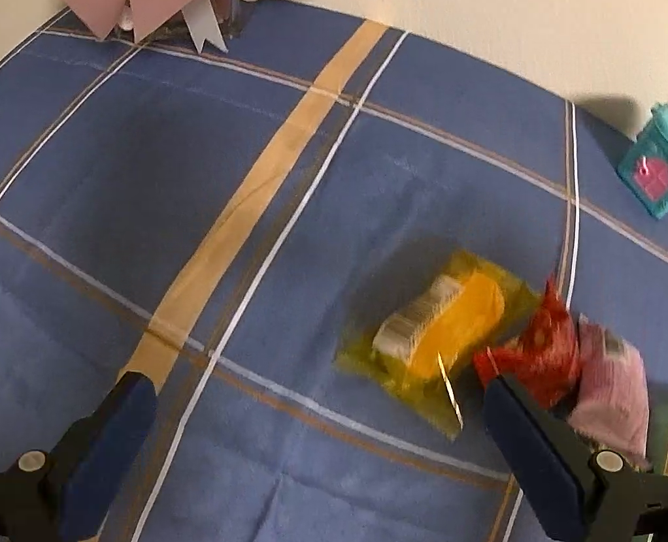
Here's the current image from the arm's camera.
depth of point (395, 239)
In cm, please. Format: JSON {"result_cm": 25.3}
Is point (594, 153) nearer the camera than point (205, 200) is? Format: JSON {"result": false}
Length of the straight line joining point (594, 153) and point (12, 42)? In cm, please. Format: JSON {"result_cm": 68.1}
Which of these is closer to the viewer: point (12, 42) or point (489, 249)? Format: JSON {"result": "point (489, 249)"}
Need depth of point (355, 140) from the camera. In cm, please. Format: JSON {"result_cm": 28.5}
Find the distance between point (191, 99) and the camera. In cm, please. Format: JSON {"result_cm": 29.1}
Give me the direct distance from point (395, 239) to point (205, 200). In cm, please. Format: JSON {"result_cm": 12.6}
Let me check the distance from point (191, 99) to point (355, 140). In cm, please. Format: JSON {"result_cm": 13.8}
